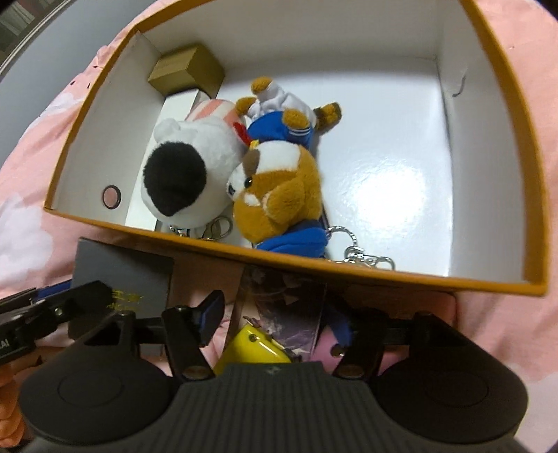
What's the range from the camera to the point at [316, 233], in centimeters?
About 14.3 cm from the camera.

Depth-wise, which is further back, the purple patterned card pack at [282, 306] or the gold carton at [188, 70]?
It's the gold carton.

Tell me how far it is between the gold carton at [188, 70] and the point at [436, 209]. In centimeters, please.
Roughly 24.3 cm in a straight line.

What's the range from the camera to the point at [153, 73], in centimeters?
It's about 21.8 cm away.

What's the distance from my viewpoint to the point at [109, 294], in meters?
It's about 0.152 m away.

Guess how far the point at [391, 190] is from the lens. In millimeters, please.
Depth: 161 mm.

